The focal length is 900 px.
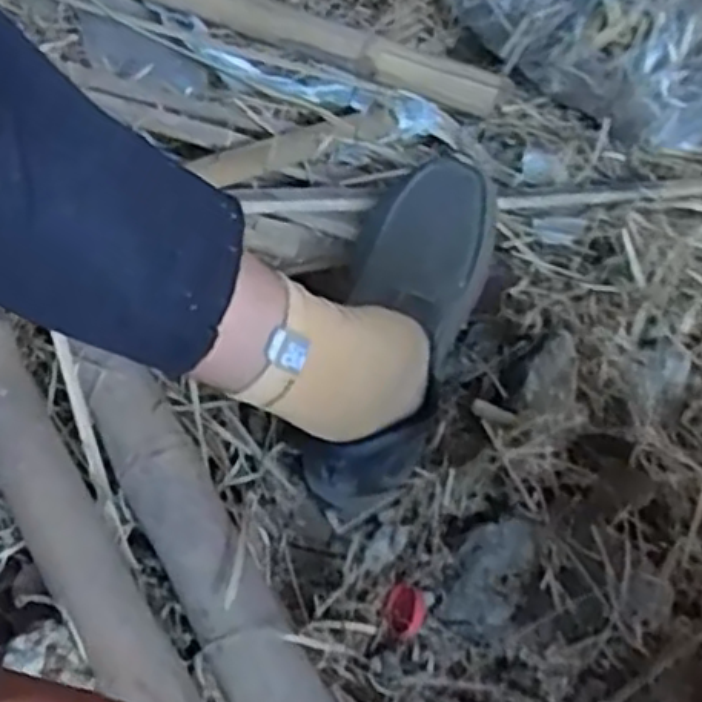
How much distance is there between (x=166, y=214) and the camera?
1.640ft

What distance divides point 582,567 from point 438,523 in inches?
3.87

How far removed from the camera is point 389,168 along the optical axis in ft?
2.619

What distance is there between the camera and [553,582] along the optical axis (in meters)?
0.643

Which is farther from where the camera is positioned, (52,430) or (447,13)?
(447,13)

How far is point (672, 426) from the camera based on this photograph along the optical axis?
0.746 metres

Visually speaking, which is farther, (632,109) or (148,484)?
(632,109)

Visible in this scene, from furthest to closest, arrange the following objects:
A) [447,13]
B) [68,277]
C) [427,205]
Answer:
1. [447,13]
2. [427,205]
3. [68,277]

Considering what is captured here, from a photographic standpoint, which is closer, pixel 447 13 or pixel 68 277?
pixel 68 277

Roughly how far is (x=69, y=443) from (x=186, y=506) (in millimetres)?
95

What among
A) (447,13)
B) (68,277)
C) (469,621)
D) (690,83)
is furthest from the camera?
(447,13)

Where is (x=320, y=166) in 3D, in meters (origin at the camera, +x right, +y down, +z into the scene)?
(-0.027, -0.160, 0.773)

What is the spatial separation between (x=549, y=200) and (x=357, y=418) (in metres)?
0.311

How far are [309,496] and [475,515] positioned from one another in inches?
4.63

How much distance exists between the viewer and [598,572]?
0.639m

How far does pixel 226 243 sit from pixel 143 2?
0.529 metres

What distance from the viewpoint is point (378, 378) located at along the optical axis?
60.1cm

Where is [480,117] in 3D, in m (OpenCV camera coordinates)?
(0.125, -0.227, 0.870)

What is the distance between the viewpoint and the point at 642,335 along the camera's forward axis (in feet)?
2.600

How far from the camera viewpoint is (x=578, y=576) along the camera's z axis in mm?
644

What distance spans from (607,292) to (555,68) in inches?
9.63

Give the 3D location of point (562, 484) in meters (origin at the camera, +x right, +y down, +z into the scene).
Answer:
(0.148, 0.092, 0.670)

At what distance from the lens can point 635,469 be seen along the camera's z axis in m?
0.677
